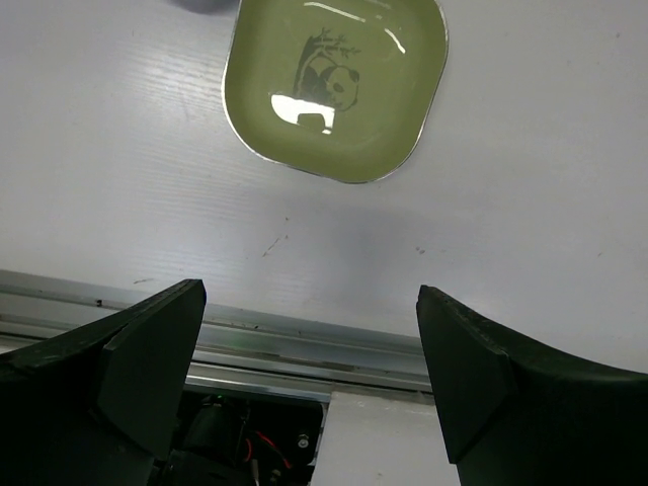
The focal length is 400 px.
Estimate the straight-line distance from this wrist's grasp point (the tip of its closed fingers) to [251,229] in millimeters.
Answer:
195

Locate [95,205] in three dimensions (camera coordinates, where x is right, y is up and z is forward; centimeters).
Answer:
(-18.7, 3.4, 32.3)

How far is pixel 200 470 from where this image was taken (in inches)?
10.49

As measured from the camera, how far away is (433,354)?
0.408 ft

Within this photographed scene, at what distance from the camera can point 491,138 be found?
320 millimetres

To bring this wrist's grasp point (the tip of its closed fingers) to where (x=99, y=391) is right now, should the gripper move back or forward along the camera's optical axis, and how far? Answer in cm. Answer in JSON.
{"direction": "back", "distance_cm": 6.7}

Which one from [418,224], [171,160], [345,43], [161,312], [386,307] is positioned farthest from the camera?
[386,307]

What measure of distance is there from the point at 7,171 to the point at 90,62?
0.11m

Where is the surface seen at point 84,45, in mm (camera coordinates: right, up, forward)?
(-176, 148, 289)

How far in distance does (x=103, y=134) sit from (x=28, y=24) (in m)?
0.09

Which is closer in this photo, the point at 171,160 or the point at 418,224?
the point at 171,160

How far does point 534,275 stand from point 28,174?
0.44 metres

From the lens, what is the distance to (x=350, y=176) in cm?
31.9

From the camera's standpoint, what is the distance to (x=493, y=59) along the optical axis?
30.3 centimetres

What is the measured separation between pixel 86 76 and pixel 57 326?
22.1 centimetres

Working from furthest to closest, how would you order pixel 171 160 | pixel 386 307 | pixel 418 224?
pixel 386 307, pixel 418 224, pixel 171 160

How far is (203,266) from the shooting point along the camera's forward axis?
0.34 m

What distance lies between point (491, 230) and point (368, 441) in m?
0.24

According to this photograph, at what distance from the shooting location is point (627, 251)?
353 mm

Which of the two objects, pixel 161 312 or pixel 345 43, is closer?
pixel 161 312

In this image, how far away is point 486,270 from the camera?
0.35 metres

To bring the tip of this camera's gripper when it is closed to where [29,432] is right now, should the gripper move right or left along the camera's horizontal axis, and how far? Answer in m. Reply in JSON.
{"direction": "left", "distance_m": 0.041}

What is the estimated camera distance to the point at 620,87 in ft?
1.02

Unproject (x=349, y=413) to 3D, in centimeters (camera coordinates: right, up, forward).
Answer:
(2.5, -16.1, 38.3)

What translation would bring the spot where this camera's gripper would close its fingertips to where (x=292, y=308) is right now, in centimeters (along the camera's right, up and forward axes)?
(-2.2, -3.8, 20.7)

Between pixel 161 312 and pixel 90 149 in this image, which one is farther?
pixel 90 149

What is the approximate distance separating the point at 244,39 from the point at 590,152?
0.953ft
